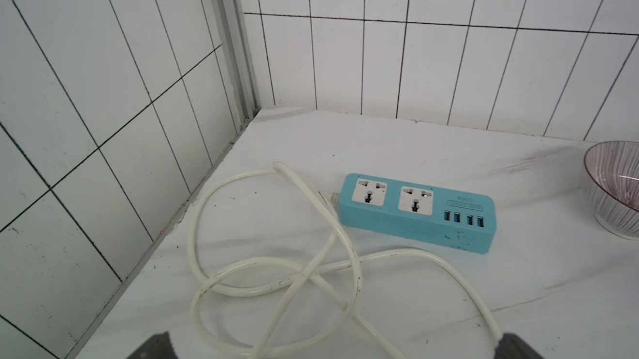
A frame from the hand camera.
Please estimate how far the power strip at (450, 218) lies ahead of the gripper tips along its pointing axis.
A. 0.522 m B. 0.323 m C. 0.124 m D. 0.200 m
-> D.
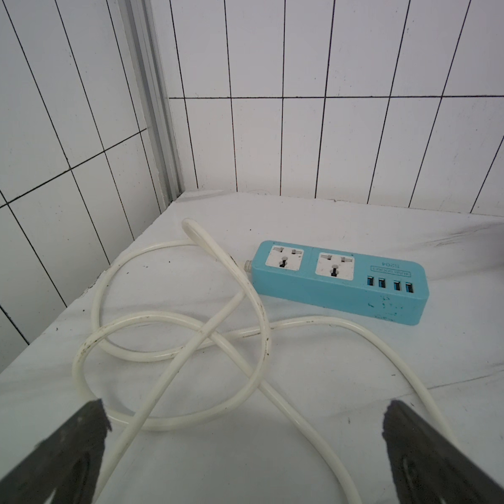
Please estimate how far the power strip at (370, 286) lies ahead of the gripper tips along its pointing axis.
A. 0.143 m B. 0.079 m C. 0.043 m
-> A.
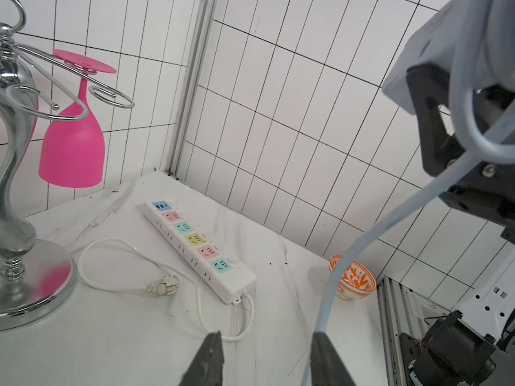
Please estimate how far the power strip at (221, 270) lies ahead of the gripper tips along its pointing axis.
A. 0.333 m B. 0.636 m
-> A.
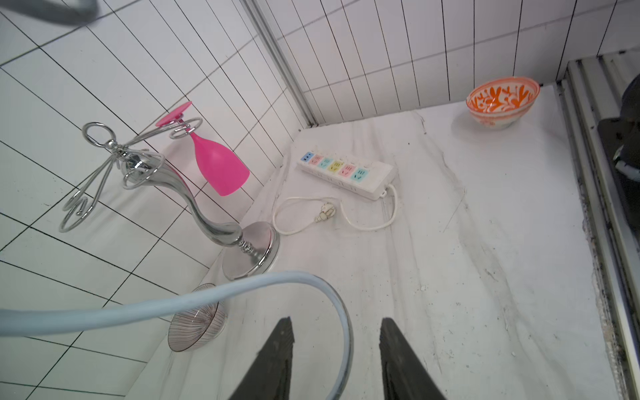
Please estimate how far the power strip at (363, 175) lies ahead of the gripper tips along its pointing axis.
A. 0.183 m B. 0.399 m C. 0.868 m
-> B.
